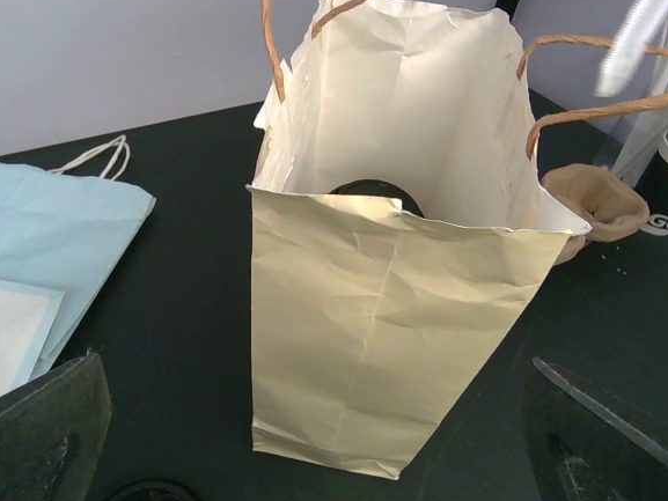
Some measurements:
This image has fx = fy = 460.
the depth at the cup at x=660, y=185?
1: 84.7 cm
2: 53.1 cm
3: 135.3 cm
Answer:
2
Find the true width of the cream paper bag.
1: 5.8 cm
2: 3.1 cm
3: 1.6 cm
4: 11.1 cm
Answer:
4
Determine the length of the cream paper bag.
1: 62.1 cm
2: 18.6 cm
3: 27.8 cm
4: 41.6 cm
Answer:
3
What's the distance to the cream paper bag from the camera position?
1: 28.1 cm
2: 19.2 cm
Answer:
2
